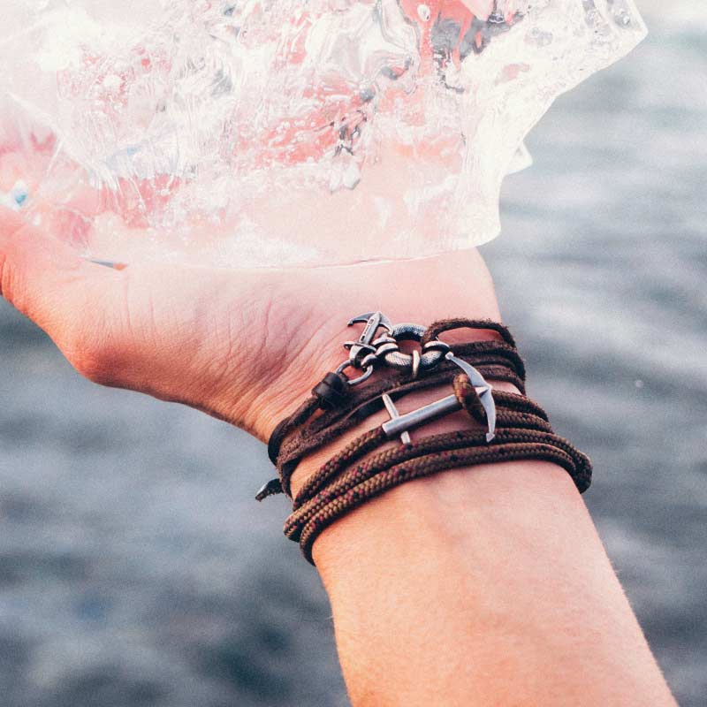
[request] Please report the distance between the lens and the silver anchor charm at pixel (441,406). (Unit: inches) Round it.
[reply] 12
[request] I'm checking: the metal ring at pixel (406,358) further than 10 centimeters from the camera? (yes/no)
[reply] yes
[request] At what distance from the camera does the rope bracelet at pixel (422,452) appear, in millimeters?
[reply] 305
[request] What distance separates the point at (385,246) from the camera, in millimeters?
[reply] 345
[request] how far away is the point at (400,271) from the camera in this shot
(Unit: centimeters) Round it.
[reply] 38
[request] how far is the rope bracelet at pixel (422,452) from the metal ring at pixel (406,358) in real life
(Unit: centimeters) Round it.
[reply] 3
